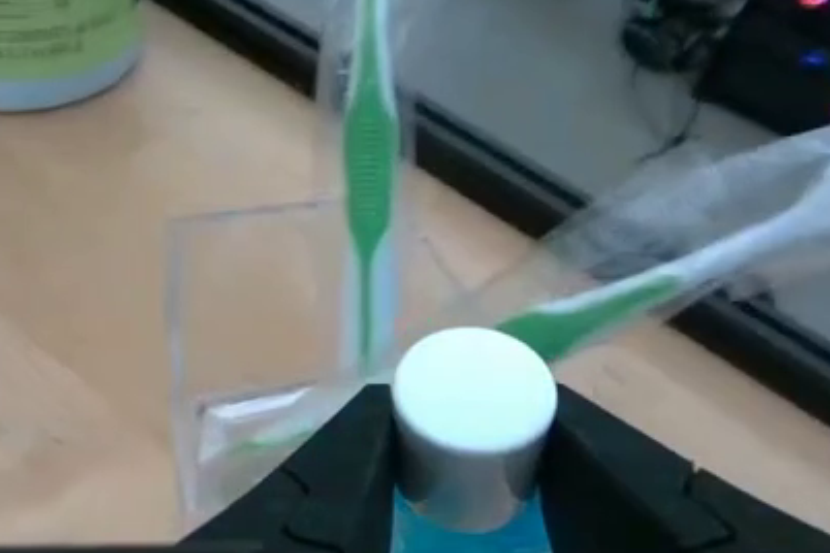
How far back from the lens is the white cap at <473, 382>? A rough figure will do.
That's 0.09 metres.

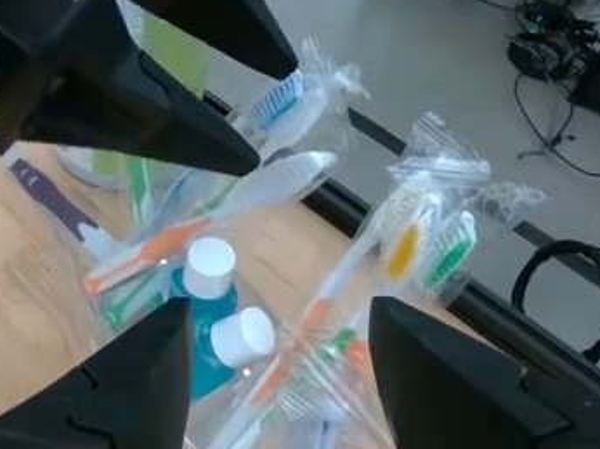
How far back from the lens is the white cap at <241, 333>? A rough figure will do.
That's 0.25 metres.

